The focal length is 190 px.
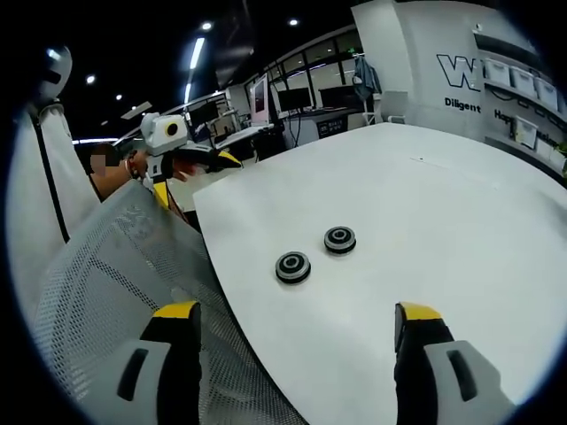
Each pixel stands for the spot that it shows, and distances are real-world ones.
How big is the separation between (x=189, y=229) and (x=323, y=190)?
0.987 feet

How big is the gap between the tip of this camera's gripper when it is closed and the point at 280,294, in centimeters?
9.2

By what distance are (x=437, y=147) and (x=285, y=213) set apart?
622 mm

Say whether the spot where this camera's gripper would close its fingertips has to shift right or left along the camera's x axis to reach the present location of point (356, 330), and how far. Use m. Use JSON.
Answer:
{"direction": "right", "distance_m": 0.060}

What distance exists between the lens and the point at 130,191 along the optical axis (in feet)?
0.765

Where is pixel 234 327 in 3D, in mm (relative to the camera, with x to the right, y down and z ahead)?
(-72, 139, 200)

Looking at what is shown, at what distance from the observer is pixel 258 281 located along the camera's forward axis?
235mm

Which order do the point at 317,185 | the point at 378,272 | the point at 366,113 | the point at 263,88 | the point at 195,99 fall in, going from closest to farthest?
the point at 378,272, the point at 317,185, the point at 263,88, the point at 366,113, the point at 195,99

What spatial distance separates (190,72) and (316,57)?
2691mm

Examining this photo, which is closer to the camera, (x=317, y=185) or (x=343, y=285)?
(x=343, y=285)

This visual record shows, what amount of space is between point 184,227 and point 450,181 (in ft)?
1.983

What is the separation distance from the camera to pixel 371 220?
282mm

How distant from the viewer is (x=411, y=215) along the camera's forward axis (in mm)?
264

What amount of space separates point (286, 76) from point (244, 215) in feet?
16.383

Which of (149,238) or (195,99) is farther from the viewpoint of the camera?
(195,99)

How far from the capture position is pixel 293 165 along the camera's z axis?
574 mm

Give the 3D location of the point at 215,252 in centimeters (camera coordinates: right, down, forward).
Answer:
(-13.1, 6.1, 30.3)

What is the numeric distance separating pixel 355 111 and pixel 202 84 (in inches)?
160.70

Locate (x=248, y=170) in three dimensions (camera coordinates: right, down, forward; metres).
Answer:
(-0.152, -0.168, 0.643)

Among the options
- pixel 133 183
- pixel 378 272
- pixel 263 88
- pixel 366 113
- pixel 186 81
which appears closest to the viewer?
pixel 378 272

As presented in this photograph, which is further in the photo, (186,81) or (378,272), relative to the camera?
(186,81)

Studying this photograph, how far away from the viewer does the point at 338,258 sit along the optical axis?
0.235 meters

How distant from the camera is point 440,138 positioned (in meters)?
0.592

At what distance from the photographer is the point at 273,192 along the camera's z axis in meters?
0.441

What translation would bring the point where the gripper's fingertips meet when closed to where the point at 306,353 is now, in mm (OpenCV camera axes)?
(11, 69, 19)

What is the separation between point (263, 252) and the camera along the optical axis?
0.911ft

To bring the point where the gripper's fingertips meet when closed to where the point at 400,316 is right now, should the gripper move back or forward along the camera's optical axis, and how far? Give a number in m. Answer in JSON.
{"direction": "back", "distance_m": 0.042}
